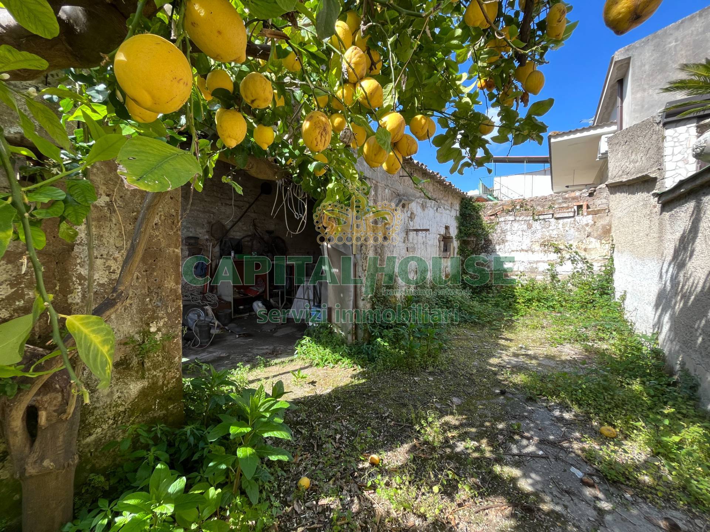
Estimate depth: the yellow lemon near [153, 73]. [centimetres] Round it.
I'd say 39 cm.
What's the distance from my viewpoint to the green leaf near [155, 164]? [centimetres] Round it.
Maybe 37 cm.
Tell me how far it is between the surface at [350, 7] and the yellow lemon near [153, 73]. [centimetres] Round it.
That's roughly 33 cm.
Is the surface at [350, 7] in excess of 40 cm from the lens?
yes
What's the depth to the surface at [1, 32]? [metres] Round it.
Close to 0.44 m.
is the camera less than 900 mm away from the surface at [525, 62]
yes
